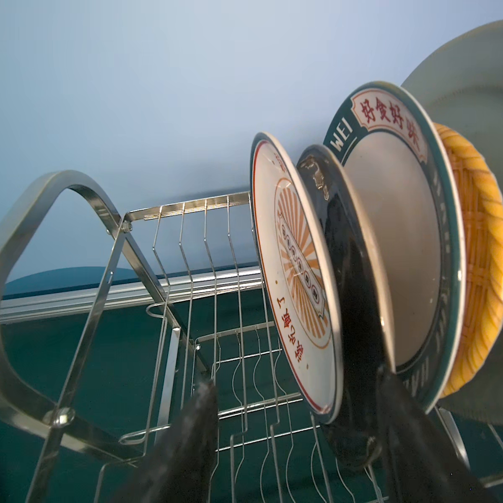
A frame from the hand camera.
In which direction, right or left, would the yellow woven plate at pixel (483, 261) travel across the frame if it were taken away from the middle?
right
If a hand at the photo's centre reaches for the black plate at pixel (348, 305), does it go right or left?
right
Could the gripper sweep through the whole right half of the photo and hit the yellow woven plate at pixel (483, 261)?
yes
